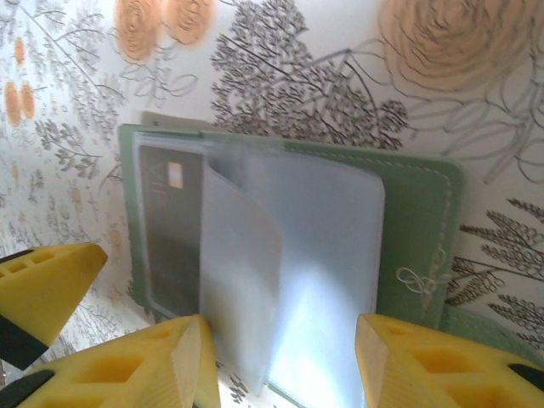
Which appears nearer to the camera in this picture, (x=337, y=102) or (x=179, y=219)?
(x=337, y=102)

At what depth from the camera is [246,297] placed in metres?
0.13

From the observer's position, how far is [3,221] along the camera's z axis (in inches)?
15.11

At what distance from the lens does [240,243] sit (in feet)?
0.40

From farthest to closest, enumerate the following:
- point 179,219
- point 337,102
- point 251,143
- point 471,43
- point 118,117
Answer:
point 118,117 > point 179,219 > point 251,143 > point 337,102 > point 471,43

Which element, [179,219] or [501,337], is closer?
[501,337]

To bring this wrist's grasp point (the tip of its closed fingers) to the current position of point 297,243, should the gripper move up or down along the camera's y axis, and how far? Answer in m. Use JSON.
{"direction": "up", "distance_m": 0.022}

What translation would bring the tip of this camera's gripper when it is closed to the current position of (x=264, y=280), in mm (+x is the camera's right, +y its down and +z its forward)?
(-5, -8, 25)

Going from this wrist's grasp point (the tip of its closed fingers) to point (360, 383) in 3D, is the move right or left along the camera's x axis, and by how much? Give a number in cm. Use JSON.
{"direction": "right", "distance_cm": 2.8}

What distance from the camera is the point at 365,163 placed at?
101 mm

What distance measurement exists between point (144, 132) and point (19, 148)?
228mm

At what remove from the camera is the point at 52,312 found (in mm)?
189

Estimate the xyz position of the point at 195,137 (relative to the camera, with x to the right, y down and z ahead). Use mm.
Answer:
(-34, -29, 145)

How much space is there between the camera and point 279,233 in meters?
0.11

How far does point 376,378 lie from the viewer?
0.256 feet

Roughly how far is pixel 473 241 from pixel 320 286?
0.162 ft

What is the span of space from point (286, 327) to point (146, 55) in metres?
0.14

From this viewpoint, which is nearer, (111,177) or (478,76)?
(478,76)

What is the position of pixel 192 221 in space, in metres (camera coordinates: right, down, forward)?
(-0.036, 0.008, 0.145)

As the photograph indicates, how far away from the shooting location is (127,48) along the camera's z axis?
0.565 ft

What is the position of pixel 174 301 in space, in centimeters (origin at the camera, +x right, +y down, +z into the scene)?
(-5.1, 5.0, 17.0)

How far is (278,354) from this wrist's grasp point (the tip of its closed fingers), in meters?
0.05

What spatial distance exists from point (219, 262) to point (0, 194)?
376 millimetres

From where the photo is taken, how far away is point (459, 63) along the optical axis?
8.3 centimetres

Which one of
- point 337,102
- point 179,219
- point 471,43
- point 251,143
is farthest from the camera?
point 179,219

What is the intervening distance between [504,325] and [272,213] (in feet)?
0.25

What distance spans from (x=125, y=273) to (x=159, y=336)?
0.504 feet
